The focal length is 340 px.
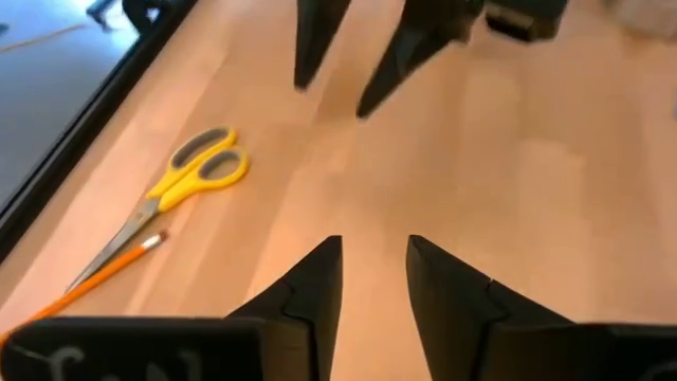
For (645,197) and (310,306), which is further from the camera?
(645,197)

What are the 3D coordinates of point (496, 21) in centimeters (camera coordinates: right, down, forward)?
(9.0, -10.0, 19.7)

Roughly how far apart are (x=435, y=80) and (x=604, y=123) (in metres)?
0.151

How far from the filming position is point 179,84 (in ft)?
1.312

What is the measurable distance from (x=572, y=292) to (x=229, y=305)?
242 mm

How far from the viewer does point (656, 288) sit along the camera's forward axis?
222 millimetres

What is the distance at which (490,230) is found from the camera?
258mm

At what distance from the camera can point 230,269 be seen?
27.2 centimetres

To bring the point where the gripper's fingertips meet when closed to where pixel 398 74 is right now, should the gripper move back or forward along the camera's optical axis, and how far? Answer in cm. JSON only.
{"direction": "forward", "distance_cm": 8.2}

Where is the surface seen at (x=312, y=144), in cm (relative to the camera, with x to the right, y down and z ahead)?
(-2.7, -4.7, 32.5)

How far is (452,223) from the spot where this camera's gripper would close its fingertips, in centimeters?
17.3

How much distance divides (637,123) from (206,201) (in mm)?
378

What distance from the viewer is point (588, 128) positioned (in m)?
0.290

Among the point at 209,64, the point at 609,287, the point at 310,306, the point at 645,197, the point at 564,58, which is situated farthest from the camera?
the point at 209,64

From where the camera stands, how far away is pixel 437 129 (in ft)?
1.027

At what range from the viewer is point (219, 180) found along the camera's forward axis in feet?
1.012

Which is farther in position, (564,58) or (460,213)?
(564,58)

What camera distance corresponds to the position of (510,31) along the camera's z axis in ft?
0.658

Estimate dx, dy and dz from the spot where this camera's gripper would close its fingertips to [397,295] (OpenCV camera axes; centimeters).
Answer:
(2.9, 5.3, 13.4)

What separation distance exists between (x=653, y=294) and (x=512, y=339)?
24.7 centimetres

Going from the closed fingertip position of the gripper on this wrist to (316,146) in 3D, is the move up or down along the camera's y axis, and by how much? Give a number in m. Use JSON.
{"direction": "up", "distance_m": 0.063}

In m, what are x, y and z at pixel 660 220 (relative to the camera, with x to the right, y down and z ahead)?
(0.229, 0.019, 0.243)

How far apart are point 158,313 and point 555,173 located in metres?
0.333

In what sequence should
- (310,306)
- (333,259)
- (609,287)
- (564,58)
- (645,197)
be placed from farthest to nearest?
1. (564,58)
2. (645,197)
3. (609,287)
4. (333,259)
5. (310,306)

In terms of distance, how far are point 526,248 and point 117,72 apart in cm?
46.3

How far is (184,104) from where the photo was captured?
15.01 inches
